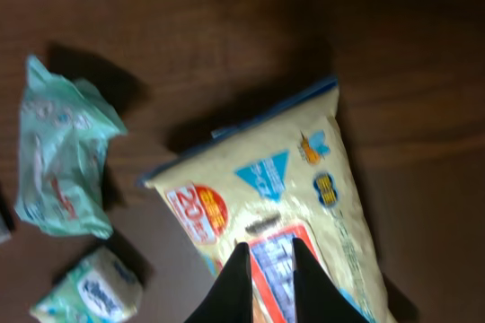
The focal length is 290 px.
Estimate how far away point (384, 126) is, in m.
0.20
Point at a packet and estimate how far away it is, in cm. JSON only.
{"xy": [259, 188], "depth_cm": 17.0}
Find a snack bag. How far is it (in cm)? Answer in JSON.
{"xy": [71, 122], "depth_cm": 17.4}
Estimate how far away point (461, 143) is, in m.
0.20
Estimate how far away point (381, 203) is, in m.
0.21
